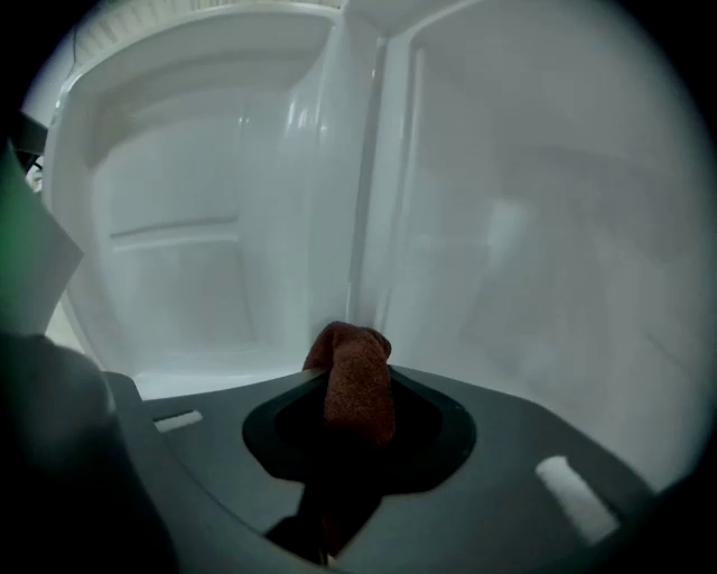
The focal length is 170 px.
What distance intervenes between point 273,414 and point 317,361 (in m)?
0.06

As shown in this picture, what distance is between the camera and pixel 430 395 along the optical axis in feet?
0.21

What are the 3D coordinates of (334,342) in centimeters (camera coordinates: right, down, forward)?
(-1.6, 3.7, 10.2)

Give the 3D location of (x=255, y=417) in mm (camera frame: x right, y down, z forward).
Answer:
(-37, 47, 45)

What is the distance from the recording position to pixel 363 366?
0.08m

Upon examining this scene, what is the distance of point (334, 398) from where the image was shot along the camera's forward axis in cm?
7.1

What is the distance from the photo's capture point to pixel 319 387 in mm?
75

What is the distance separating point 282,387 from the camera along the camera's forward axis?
6.8cm

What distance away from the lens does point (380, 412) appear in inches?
2.73

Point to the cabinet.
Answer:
(527, 225)

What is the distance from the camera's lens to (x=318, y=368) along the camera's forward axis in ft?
0.32

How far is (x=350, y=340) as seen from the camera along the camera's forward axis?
98 millimetres
